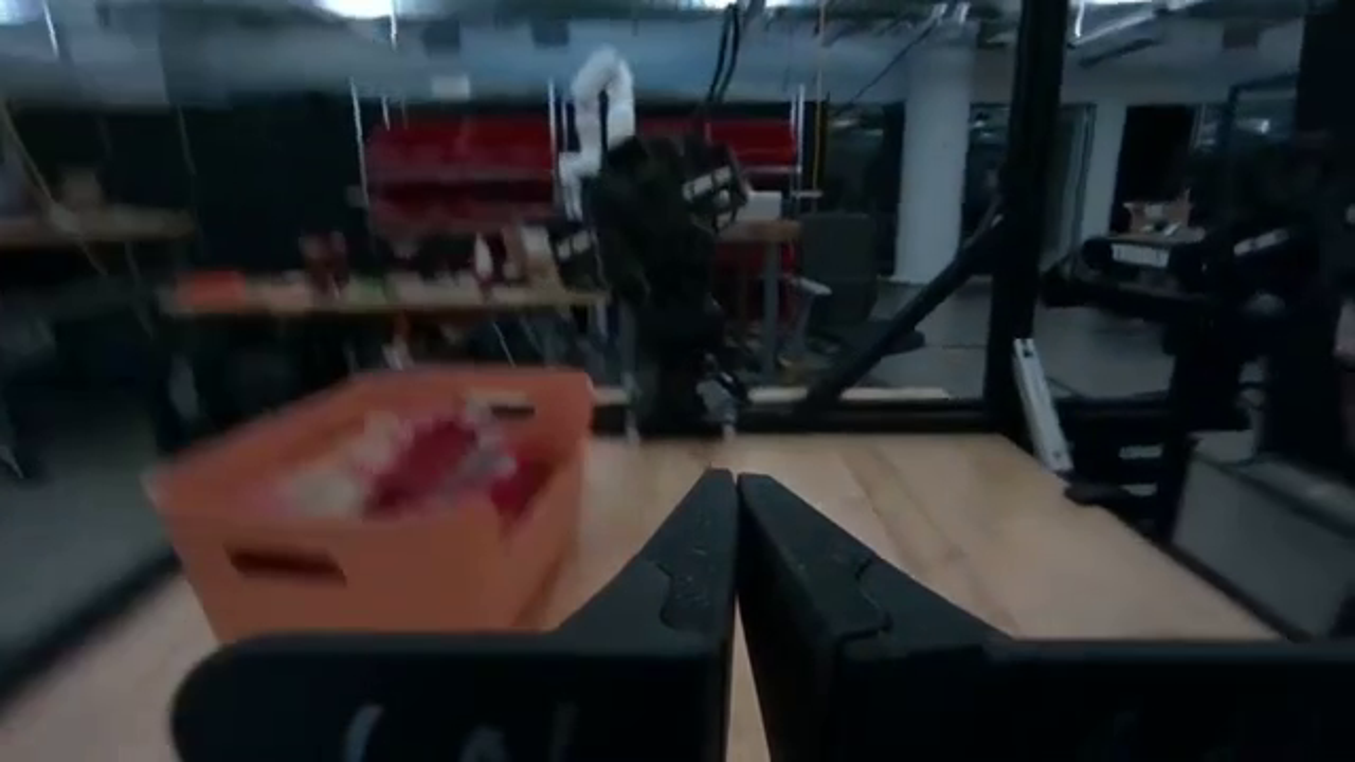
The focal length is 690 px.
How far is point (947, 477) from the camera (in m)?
0.65
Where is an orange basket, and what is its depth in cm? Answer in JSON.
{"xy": [445, 570], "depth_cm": 34.0}
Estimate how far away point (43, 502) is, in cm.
266.5
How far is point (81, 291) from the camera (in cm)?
333.2
